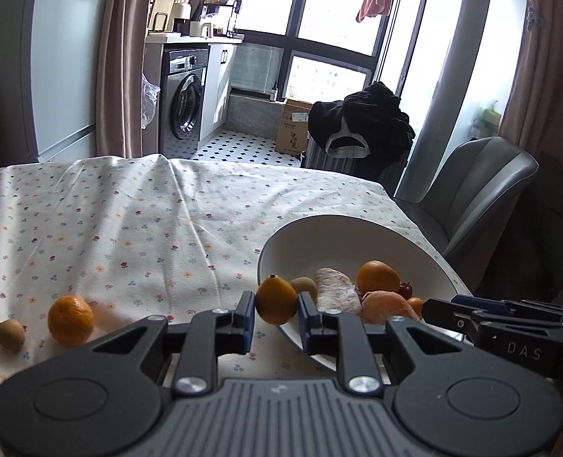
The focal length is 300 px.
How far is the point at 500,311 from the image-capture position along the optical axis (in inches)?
6.58

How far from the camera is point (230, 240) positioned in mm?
321

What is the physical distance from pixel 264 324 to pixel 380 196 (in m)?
0.344

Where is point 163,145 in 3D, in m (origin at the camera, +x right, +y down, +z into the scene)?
(-0.676, -0.481, 1.561)

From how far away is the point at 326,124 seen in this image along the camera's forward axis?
113.5 cm

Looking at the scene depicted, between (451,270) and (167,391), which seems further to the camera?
(451,270)

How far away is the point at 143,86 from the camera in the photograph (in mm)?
1149

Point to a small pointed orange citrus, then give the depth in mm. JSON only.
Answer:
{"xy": [275, 299], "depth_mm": 140}

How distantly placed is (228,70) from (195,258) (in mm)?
2440

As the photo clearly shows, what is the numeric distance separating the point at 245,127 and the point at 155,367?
2804mm

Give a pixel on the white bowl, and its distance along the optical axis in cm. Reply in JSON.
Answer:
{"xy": [344, 234], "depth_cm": 32.6}

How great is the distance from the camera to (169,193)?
37.0 centimetres

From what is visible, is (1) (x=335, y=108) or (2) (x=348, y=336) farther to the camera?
(1) (x=335, y=108)

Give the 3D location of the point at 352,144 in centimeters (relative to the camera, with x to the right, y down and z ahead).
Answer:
(28.7, -33.7, 113.4)

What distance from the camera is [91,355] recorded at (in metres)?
0.062

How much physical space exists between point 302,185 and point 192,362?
1.351 feet

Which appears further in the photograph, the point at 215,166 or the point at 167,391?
the point at 215,166

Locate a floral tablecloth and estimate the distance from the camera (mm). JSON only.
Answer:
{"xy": [142, 221], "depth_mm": 312}

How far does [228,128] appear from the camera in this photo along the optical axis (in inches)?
105.90

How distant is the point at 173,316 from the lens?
22.6 centimetres
